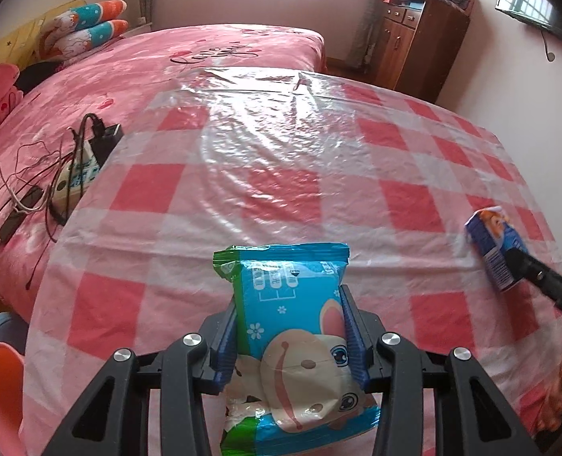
Find the distance between the point at x=335, y=129 and the point at x=467, y=251.
A) 18.2 centimetres B) 9.4 centimetres
A) 18.2 centimetres
The point at x=261, y=56 and the point at x=467, y=251: which of them is farther from the lens?
A) the point at x=261, y=56 B) the point at x=467, y=251
A) the point at x=261, y=56
Which one is less deep in the scene, the point at x=373, y=167 or the point at x=88, y=220?
A) the point at x=373, y=167 B) the point at x=88, y=220
B) the point at x=88, y=220
What is the depth value of the point at x=335, y=129?
A) 13.2 centimetres B) 24.7 centimetres
B) 24.7 centimetres
The point at x=253, y=340 is how far from the camera?
A) 2.1 centimetres B) 19.3 centimetres C) 4.3 centimetres D) 9.2 centimetres
D) 9.2 centimetres
